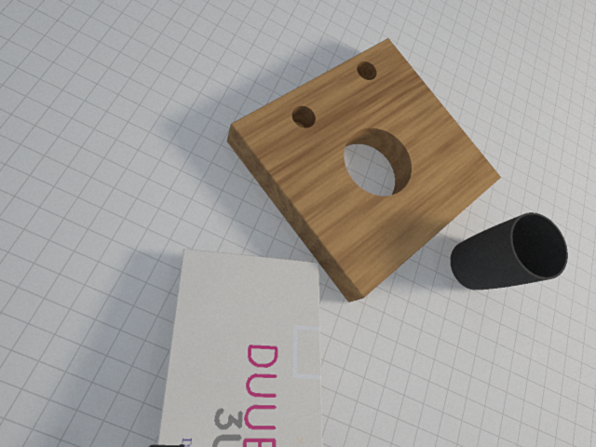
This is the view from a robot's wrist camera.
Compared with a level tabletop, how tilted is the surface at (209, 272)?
9 deg
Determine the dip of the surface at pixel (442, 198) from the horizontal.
0 deg
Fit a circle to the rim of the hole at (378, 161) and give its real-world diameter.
4 cm
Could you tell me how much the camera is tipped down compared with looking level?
67 deg
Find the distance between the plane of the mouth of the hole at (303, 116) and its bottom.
2 cm
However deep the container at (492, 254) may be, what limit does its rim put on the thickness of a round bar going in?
3 cm
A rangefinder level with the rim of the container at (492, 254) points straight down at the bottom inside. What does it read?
5 cm
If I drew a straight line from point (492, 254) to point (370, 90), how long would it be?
12 cm
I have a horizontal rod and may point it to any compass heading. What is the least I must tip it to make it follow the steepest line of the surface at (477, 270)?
88 deg
